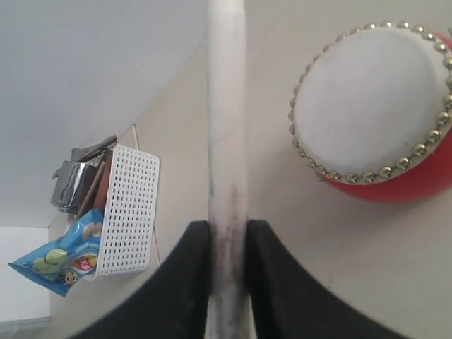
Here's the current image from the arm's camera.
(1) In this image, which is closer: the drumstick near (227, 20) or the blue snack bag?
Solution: drumstick
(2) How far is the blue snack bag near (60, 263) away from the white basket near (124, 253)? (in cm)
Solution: 9.0
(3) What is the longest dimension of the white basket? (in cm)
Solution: 19.3
